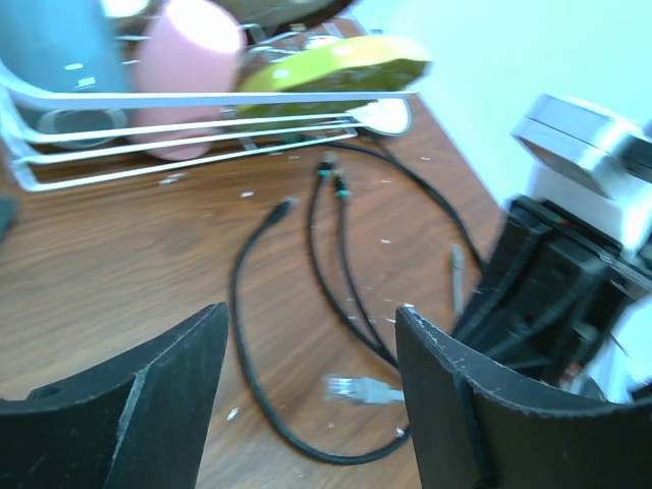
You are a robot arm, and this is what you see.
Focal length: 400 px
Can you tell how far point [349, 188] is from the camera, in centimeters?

49.8

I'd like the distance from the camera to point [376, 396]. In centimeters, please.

20.1

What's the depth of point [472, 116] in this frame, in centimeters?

80.0

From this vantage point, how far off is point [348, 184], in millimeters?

501

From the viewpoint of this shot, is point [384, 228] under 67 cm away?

Yes.

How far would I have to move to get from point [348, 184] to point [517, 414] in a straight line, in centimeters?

45.8

